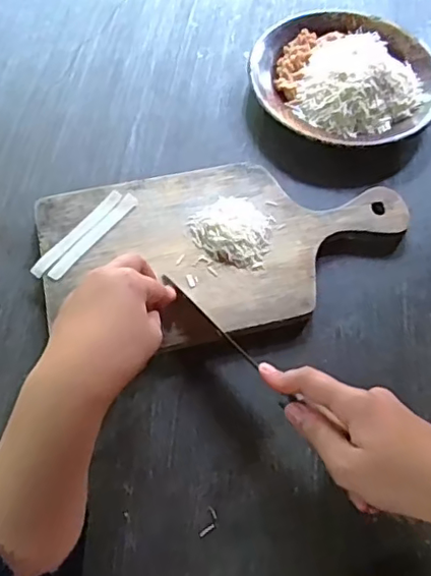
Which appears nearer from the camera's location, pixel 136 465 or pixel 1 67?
pixel 136 465

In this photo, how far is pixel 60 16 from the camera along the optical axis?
0.65 meters

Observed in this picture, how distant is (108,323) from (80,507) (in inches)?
4.36

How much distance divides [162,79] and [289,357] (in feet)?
1.07

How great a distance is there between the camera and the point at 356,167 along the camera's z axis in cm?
57.7

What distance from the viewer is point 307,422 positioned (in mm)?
393

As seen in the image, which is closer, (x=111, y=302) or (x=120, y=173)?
(x=111, y=302)

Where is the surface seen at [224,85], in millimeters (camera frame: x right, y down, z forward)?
(9, -210, 609)

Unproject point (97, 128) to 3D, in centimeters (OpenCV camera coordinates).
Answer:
(-11.7, -15.7, 57.5)

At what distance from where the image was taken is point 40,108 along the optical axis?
1.925 feet

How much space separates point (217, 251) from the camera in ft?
1.62

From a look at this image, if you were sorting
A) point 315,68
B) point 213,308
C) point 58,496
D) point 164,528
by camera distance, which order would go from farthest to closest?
point 315,68, point 213,308, point 164,528, point 58,496

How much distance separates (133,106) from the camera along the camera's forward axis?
590 mm

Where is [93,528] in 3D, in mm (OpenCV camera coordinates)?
(-81, 159, 401)

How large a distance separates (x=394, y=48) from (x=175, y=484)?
487mm

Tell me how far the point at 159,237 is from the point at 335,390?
0.673ft

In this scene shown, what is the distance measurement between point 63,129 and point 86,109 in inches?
1.37

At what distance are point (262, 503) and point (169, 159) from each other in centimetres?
31.5

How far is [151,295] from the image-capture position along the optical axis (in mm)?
420

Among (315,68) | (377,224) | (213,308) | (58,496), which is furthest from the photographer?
(315,68)

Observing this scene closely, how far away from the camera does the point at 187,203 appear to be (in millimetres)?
516

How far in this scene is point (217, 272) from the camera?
0.49 m

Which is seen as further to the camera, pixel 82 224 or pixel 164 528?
pixel 82 224
